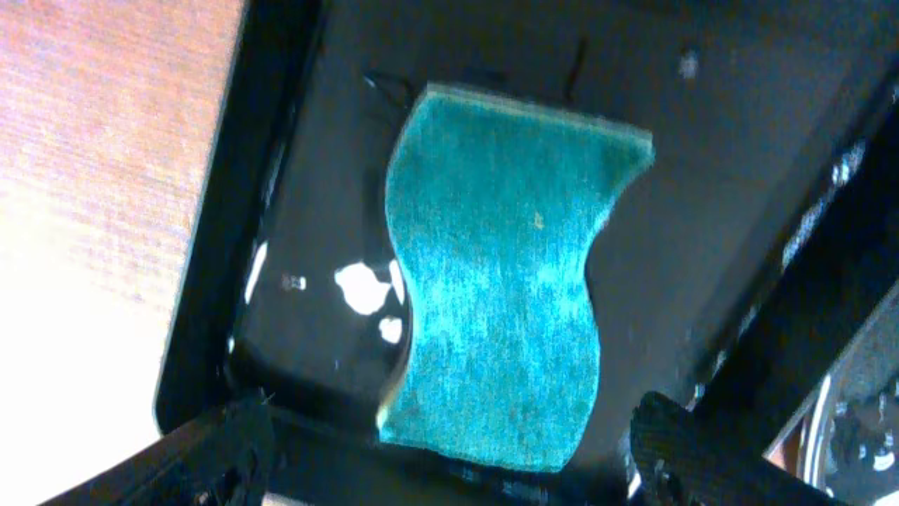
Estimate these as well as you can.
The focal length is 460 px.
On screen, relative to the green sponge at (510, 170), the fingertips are lower.
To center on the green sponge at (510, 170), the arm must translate right.
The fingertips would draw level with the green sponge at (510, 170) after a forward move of 3.0 in.
